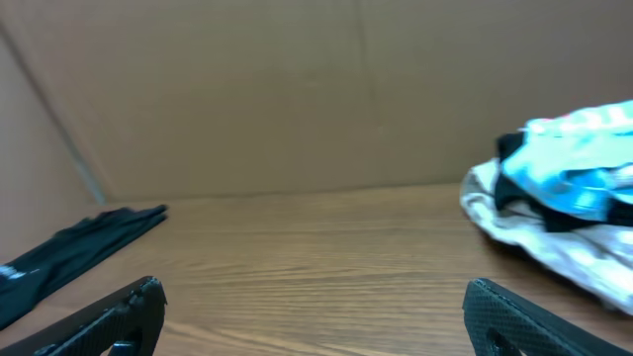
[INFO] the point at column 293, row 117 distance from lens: 63.0 cm
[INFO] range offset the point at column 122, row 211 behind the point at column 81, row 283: 24.7 cm
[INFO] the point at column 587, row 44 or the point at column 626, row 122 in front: The point at column 626, row 122
